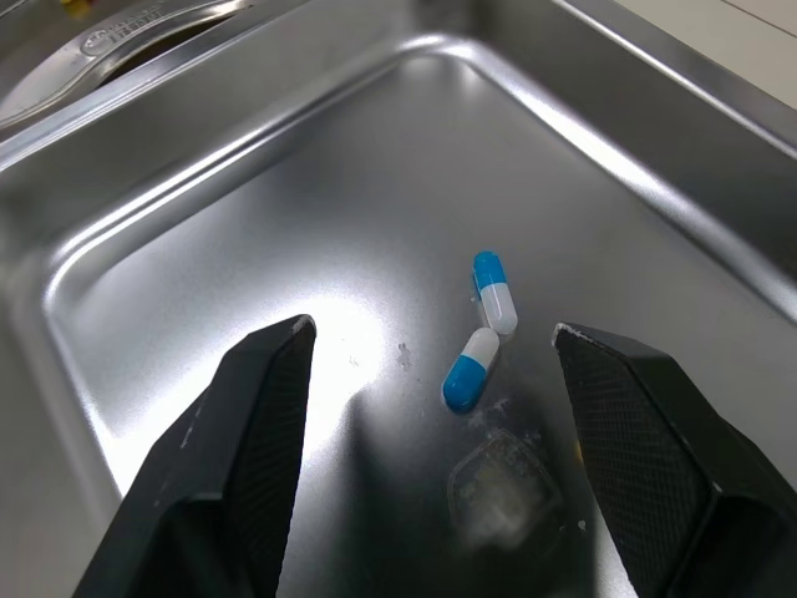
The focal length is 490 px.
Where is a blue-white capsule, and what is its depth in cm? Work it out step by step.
Location: (463, 385)
Endpoints: (453, 410), (487, 328)
Apparent span = √((487 - 453)² + (410 - 328)²) = 89 px
Real span ≈ 2.3 cm
Distance from the camera = focal length × real span / apparent span = 490 × 2.3 / 89 = 12.7 cm
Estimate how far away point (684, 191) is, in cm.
13.6
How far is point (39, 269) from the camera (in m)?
0.14
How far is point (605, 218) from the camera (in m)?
0.14
